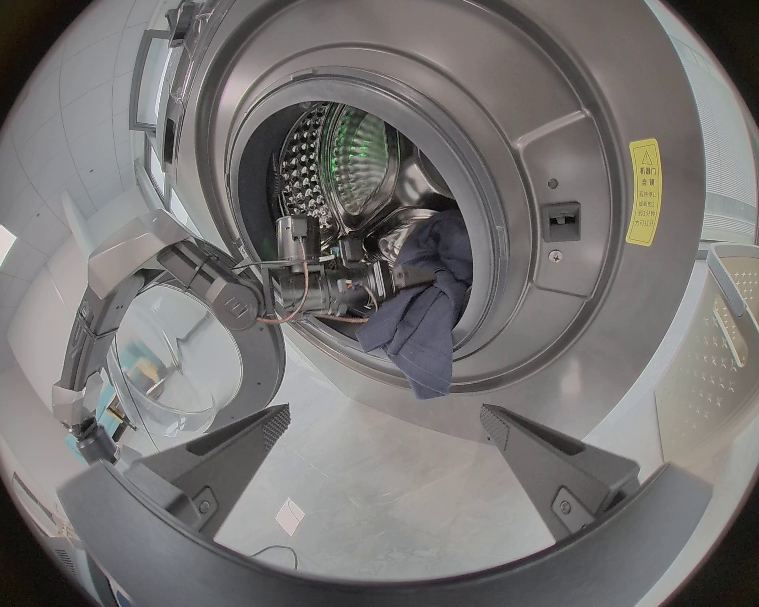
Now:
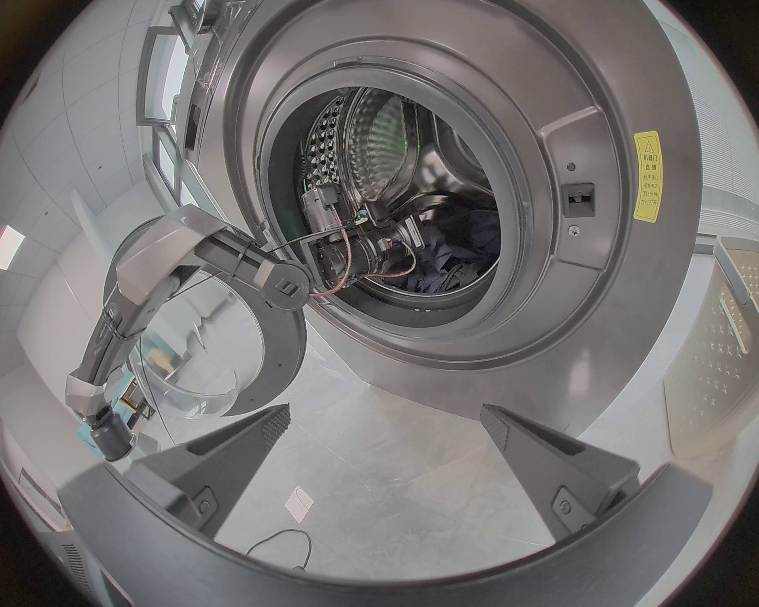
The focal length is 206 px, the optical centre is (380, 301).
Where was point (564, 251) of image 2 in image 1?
[544, 278]
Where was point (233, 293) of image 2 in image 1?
[209, 311]
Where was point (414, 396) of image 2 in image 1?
[398, 413]
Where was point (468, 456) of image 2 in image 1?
[453, 474]
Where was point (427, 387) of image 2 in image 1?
[409, 406]
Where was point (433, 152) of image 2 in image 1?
[414, 165]
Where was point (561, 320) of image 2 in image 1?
[542, 348]
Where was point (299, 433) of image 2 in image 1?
[283, 449]
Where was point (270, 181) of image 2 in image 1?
[242, 199]
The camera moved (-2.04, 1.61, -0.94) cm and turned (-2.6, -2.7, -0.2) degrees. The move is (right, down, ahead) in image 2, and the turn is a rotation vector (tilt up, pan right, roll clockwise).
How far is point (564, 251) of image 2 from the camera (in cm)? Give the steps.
Same point in image 1: (544, 278)
Lens distortion: too large to triangulate
Estimated depth ~ 11.1 cm
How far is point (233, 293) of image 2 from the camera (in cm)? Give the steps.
Same point in image 1: (209, 311)
Lens distortion: too large to triangulate
Estimated depth ~ 30.5 cm
